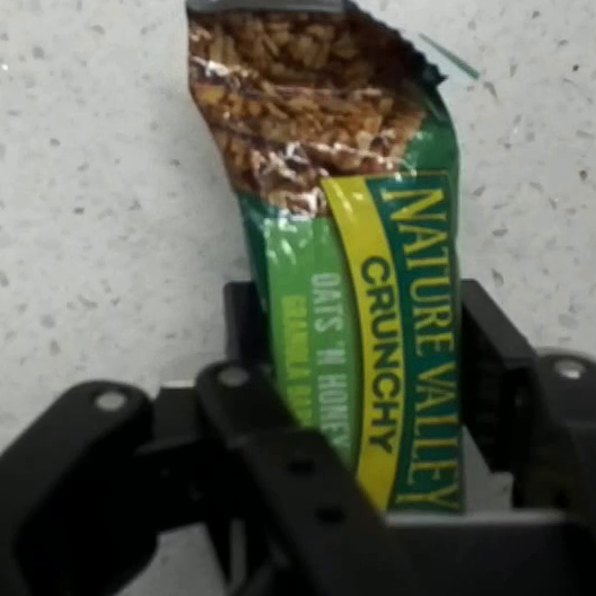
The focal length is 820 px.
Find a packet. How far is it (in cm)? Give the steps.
Position in the image: (314, 84)
Edges: (253, 268), (456, 224)
Size in pixels = √((456 - 253)² + (268 - 224)²) = 208 px
Physical size ≈ 3.8 cm
Distance from the camera = focal length × physical size / size in pixels = 820 × 3.8 / 208 = 15.0 cm
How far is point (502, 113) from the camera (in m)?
0.19
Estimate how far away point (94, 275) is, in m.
0.19
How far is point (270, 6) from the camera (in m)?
0.15
